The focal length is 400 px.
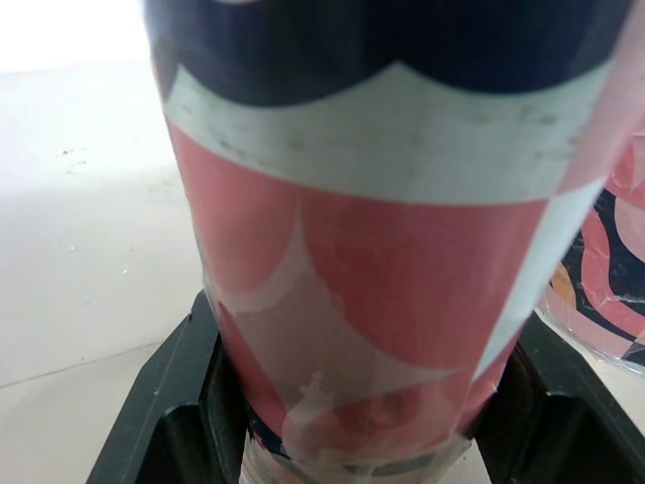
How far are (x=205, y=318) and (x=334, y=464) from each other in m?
0.03

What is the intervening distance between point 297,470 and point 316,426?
0.045 feet

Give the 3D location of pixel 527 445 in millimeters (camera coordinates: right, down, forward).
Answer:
(32, 33, 63)

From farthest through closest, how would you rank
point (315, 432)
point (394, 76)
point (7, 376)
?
point (7, 376), point (315, 432), point (394, 76)

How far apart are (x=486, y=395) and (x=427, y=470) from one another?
0.02 m

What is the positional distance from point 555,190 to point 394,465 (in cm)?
4.7

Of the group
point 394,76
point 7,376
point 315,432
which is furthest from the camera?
point 7,376

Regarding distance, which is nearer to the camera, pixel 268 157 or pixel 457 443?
pixel 268 157

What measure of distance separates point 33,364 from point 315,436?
11.3 centimetres

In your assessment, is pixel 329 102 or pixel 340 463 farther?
pixel 340 463

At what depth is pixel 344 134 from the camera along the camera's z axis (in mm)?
43

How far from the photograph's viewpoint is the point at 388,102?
4.0 cm

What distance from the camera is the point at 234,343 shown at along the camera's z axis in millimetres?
61

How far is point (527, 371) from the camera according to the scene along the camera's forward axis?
0.203 feet

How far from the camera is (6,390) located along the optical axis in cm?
11.7

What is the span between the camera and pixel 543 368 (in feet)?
0.20

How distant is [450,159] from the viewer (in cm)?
4.4

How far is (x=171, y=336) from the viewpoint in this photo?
0.222 ft

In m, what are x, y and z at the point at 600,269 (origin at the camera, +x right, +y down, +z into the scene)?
(0.085, 0.008, 0.122)

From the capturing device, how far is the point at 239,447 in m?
0.07

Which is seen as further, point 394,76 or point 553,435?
point 553,435

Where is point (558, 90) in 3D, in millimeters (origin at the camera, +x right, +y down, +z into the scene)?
(25, -16, 42)
